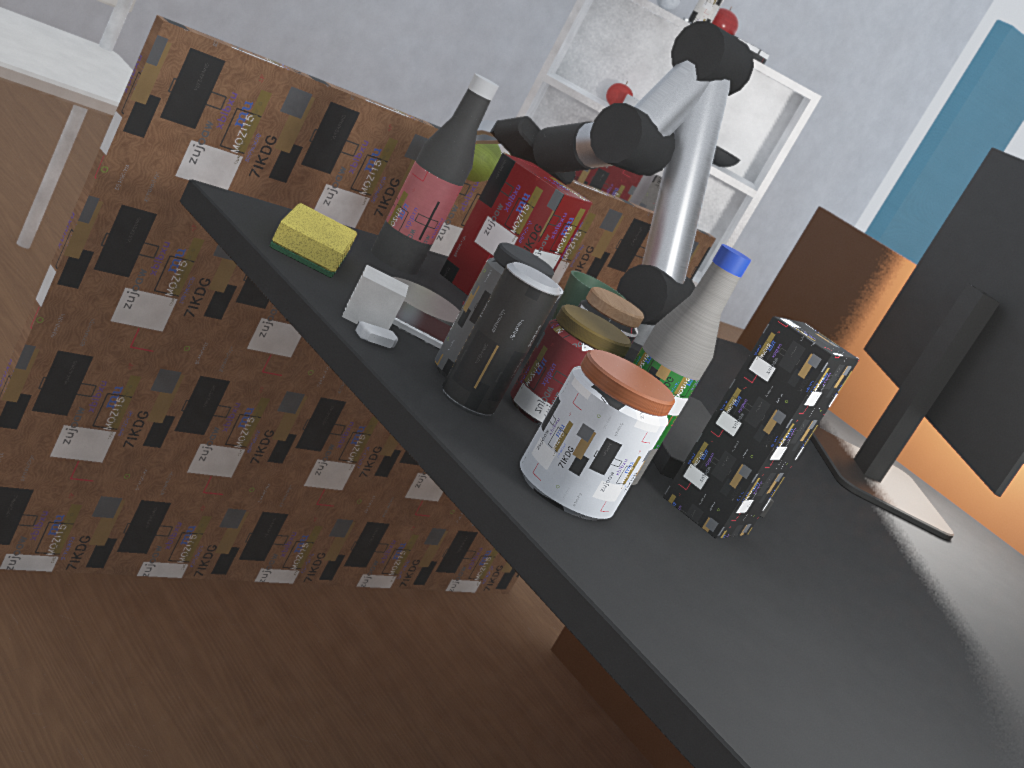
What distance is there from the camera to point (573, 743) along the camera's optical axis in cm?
207.1

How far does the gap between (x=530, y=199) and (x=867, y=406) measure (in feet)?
2.42

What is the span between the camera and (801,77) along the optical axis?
5657 mm

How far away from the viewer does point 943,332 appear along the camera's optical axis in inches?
65.19

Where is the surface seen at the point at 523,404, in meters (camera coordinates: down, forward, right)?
(0.019, 1.228, 0.011)

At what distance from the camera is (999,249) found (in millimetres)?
1679

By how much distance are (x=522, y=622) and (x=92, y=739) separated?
3.186 ft

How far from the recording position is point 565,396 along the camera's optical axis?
105.7 centimetres

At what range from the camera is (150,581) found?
1.89m

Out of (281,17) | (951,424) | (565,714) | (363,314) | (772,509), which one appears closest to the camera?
(363,314)

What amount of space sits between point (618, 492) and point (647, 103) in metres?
0.63

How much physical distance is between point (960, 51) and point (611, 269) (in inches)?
183.81

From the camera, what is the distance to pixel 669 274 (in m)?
1.57

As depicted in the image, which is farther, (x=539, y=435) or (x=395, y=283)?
(x=395, y=283)

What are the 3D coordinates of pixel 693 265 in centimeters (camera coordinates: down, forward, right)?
(-20.2, 223.1, 31.0)

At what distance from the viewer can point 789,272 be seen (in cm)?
209.2

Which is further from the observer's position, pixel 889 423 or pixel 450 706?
pixel 450 706
